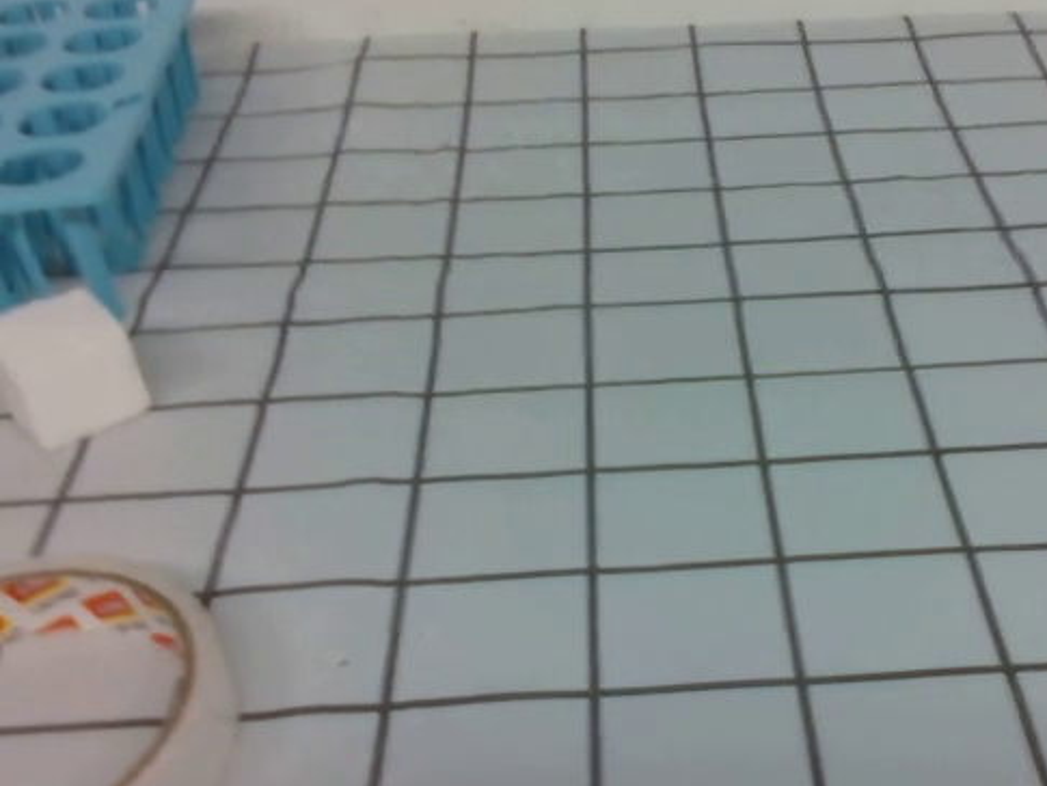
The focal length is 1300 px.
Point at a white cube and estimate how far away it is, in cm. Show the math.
Position in the image: (70, 368)
Endpoints: (37, 301), (90, 433)
Size in the image = √((90 - 37)² + (433 - 301)²) = 142 px
Actual size ≈ 3.7 cm
Distance from the camera = focal length × actual size / size in the image = 1300 × 3.7 / 142 = 33.9 cm
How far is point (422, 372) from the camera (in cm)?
37.0
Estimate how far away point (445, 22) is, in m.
0.53
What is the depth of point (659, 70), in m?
0.51
